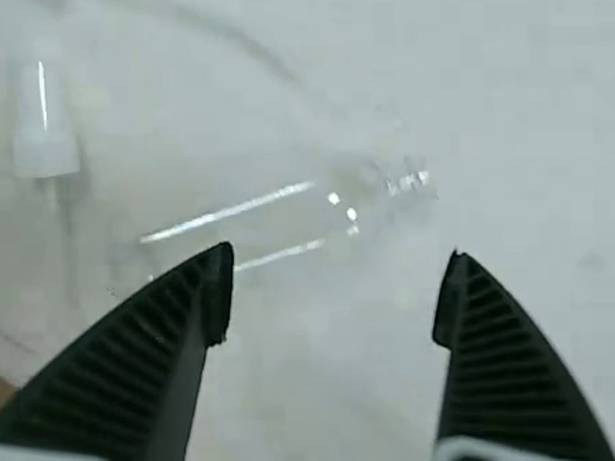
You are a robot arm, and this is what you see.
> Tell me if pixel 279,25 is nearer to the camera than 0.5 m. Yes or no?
yes
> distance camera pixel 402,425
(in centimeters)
27 cm
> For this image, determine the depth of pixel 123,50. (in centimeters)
23 cm
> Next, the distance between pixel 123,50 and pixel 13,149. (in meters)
0.06 m
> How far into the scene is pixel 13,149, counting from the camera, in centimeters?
24 cm
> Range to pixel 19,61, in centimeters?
23 cm
